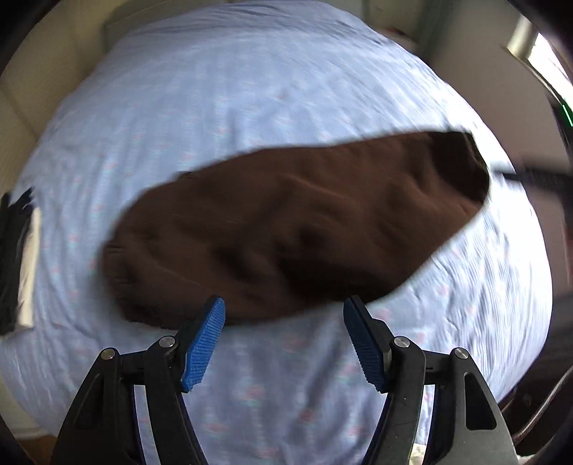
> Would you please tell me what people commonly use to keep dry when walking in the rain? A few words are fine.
An umbrella or raincoat
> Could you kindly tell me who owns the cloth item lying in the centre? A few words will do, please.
Can't tell from the photo.
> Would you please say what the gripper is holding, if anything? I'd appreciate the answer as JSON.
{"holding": null, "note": "the fingers are apart with nothing gripped between them"}
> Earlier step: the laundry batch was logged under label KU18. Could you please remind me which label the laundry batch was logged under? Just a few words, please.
Label KU18
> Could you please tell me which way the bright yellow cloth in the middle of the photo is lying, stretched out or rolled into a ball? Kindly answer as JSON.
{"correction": "the cloth in the middle is dark brown, not bright yellow", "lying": "stretched out"}
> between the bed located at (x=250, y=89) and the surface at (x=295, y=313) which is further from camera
the bed located at (x=250, y=89)
